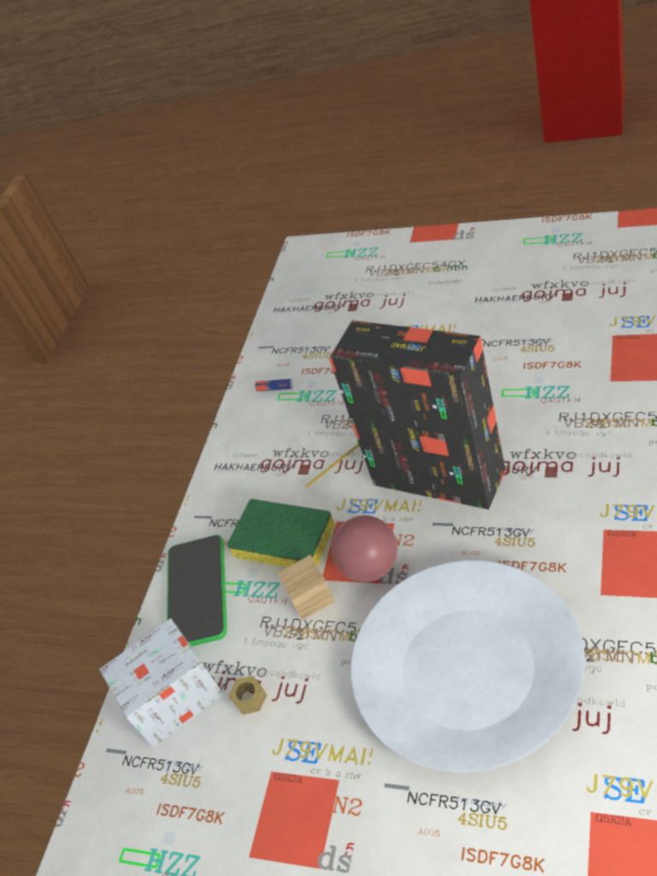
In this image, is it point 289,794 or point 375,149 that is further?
point 375,149

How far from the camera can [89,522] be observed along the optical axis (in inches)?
84.64

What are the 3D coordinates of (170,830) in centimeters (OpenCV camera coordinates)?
(-15.1, 37.6, 90.5)

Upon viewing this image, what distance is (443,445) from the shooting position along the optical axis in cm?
100.2

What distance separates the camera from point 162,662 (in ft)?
3.12

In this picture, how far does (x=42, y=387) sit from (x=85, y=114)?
1.49m

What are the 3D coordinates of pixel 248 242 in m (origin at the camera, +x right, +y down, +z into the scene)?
(-0.232, -0.567, 2.736)

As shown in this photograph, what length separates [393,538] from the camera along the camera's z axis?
3.311 feet

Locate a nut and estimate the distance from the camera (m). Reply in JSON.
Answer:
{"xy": [244, 687], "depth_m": 0.978}

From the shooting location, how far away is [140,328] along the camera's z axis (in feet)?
8.51

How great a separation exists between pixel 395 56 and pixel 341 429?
2456 mm

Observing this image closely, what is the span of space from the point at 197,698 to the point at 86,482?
1358mm

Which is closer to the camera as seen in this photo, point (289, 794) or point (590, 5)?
point (289, 794)

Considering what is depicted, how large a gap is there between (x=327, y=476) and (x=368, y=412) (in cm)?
16.3

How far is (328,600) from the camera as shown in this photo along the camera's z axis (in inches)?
40.28

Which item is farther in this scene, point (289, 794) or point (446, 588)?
point (446, 588)

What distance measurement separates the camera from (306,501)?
3.725 feet

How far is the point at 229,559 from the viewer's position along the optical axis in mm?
1107
